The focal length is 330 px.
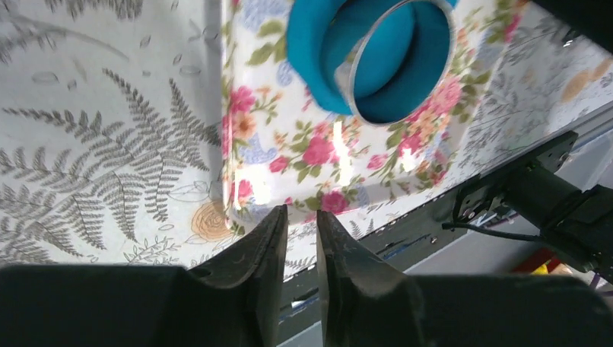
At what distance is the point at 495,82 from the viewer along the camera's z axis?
0.290 meters

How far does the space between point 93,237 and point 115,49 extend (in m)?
0.113

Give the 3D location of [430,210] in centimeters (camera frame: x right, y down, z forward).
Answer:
(14.2, 4.2, 37.2)

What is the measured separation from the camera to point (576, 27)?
0.119 metres

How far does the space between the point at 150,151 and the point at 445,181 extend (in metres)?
0.293

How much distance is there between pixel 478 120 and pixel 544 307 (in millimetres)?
322

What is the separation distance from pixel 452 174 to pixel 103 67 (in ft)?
1.064

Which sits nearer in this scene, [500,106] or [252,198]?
[252,198]

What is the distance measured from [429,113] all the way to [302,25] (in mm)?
143

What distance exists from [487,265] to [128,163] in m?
0.620

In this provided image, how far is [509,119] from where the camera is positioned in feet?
1.112

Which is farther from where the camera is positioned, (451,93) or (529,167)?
(529,167)

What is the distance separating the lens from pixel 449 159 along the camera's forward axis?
11.81 inches

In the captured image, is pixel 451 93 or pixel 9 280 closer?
pixel 9 280

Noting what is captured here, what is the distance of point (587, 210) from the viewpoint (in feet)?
1.098

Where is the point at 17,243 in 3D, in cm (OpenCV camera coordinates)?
(-15.6, 3.8, 17.4)

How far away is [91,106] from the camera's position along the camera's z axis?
0.153m

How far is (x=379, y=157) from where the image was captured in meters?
0.271

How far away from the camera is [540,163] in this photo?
408 millimetres

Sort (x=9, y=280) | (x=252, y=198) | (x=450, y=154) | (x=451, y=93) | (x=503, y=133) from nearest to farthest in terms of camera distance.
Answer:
(x=9, y=280)
(x=252, y=198)
(x=451, y=93)
(x=450, y=154)
(x=503, y=133)

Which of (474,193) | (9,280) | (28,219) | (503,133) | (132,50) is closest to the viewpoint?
(9,280)

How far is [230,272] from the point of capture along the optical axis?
76 mm

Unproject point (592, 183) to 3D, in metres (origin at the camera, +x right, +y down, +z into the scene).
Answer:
(0.546, 0.020, 0.617)
